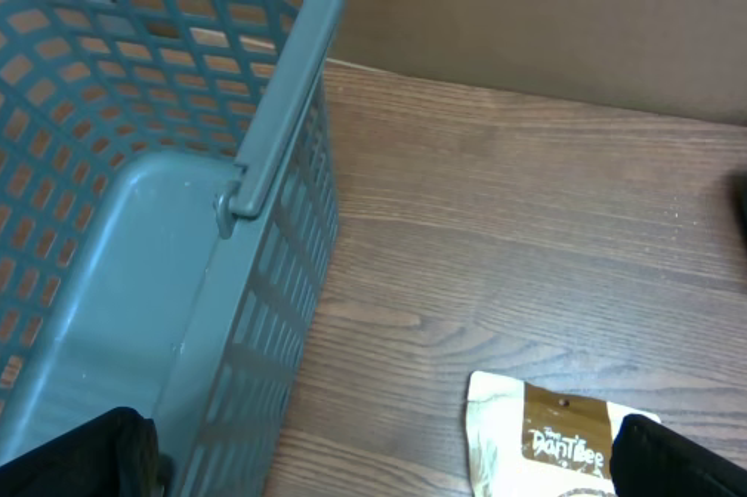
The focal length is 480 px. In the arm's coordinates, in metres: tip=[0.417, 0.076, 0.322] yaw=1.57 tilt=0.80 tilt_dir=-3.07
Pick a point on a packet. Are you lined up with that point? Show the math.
Packet: at (540, 431)
Where the gripper would land if lowered vertically: (402, 438)
Gap right in the image ≈ 0.107 m
Gap up in the image ≈ 0.005 m
Image right, in the arm's axes = (cos(yaw), sin(yaw)) = (cos(1.57), sin(1.57)) = (0.001, 1.000)
Image up, in the arm's axes = (-sin(yaw), cos(yaw)) = (-1.000, 0.001)
Move = gap right × image right + gap up × image up = 0.107 × (0.001, 1.000) + 0.005 × (-1.000, 0.001) = (-0.005, 0.107) m
Goal = tip + move = (0.417, 0.076) + (-0.005, 0.107) = (0.412, 0.183) m
Length of the move = √((-0.005)² + 0.107²) = 0.107 m
Lined up (within 0.02 m)? 0.107 ≥ 0.02, so no
